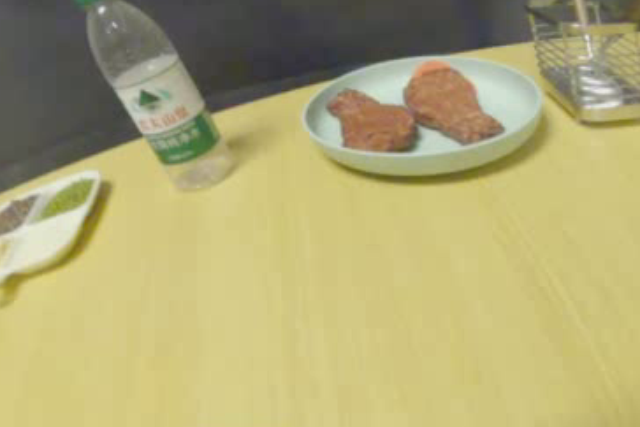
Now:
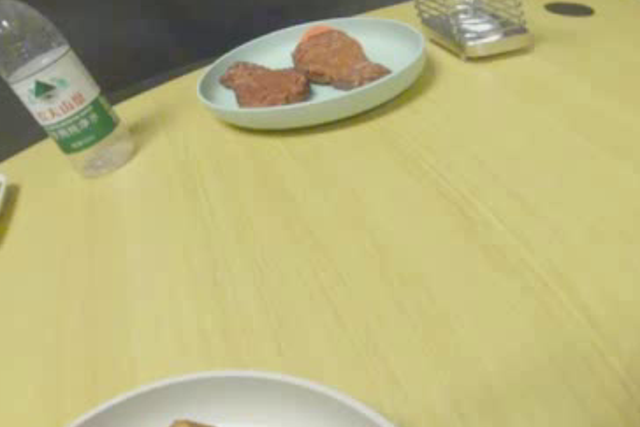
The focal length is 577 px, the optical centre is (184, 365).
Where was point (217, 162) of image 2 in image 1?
[312, 197]
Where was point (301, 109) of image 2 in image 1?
[405, 159]
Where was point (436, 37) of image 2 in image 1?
[554, 93]
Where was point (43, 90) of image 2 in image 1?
[147, 100]
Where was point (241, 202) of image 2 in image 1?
[331, 246]
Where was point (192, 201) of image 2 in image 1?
[283, 235]
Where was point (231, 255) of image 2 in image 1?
[312, 304]
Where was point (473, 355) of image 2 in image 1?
out of view
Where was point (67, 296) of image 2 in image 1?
[146, 316]
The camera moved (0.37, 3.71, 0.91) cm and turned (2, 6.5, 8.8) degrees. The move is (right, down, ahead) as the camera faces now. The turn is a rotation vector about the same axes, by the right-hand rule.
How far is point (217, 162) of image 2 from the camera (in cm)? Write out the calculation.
In image 1: (312, 197)
Lens distortion: too large to triangulate
Depth by eye ≈ 43.4 cm
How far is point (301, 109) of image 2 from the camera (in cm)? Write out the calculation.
In image 1: (405, 159)
Lens distortion: too large to triangulate
Depth by eye ≈ 38.3 cm
